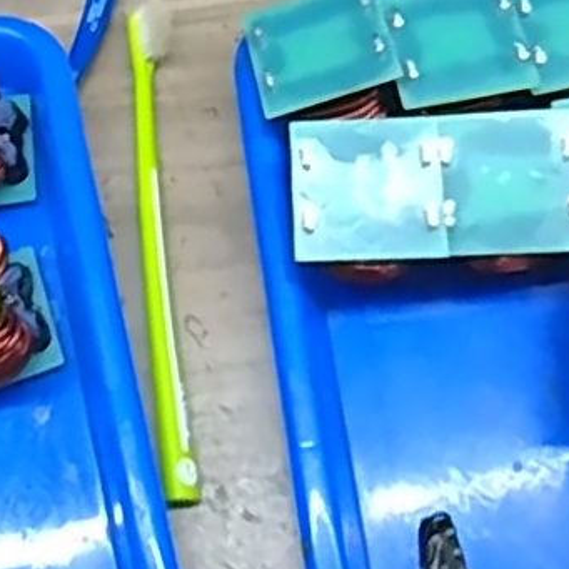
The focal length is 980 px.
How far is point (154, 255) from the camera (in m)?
0.344
